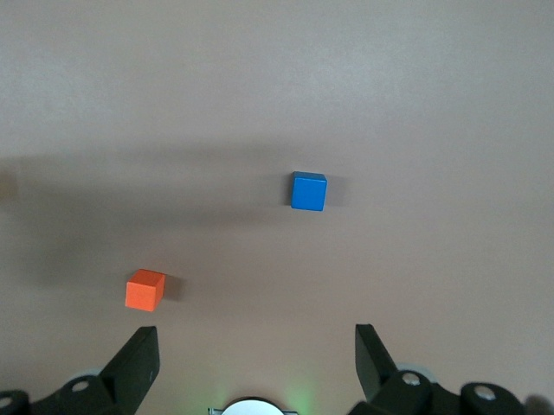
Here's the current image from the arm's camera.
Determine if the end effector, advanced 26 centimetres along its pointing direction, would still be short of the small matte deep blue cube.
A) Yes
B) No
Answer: A)
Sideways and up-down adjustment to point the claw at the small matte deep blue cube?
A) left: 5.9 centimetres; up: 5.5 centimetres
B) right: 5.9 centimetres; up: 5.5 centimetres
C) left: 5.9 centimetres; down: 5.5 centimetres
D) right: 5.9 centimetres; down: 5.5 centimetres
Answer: B)
